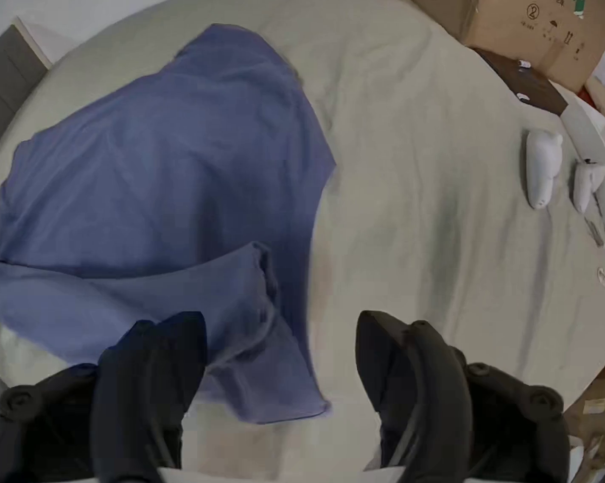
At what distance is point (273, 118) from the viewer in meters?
0.21

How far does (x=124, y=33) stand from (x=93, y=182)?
0.62 meters

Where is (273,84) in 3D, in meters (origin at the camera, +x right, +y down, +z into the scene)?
(-0.028, -0.170, 0.223)

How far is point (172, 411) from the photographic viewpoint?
68 mm

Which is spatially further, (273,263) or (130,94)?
(130,94)

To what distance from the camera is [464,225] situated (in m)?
0.18

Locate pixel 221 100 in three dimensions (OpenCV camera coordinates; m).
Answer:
(-0.088, -0.155, 0.224)

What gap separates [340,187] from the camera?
19.5cm

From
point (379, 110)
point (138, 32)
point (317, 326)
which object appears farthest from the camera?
point (138, 32)

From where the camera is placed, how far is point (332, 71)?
241 millimetres

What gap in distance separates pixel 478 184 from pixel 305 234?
179 mm

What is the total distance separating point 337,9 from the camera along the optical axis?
31.3 centimetres

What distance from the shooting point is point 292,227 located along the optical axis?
0.18m

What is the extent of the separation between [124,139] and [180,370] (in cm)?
27.4

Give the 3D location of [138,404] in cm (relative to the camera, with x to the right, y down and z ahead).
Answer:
(-4.5, 5.0, 4.9)

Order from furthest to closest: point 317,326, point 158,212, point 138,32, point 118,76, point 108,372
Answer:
point 138,32, point 118,76, point 158,212, point 317,326, point 108,372

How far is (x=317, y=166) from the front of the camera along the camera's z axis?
19.6 centimetres

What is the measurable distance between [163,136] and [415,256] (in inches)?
10.75

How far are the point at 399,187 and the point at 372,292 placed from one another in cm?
9.2

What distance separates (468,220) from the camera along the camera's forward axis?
18.4cm

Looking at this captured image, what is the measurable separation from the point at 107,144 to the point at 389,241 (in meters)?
0.33

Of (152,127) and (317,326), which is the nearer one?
(317,326)

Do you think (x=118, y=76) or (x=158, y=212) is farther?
(x=118, y=76)
